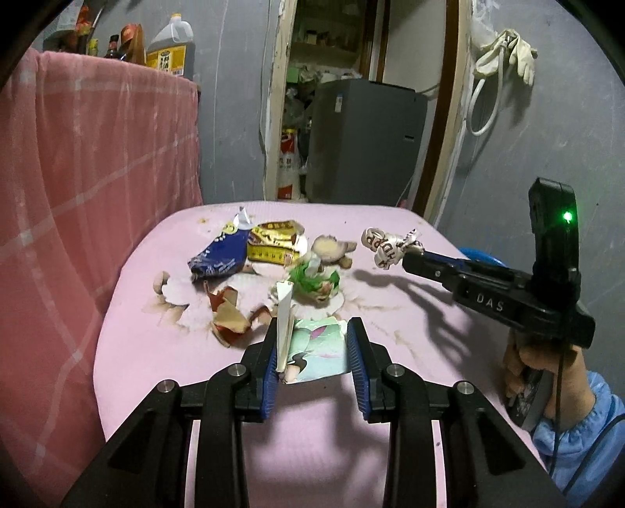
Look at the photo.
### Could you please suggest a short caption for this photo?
Clearing scraps from a pink table

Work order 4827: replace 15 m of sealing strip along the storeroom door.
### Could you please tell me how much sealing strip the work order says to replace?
15 m

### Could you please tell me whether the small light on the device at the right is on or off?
It is on

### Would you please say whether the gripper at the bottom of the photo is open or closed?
The gripper is partly open, with a small piece of something pale between its jaws.

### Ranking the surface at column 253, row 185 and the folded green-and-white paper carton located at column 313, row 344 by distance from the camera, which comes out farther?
surface at column 253, row 185

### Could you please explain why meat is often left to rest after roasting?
Resting lets the juices settle back through the meat, so less is lost when it is carved.

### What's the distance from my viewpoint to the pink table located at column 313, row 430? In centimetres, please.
12.1

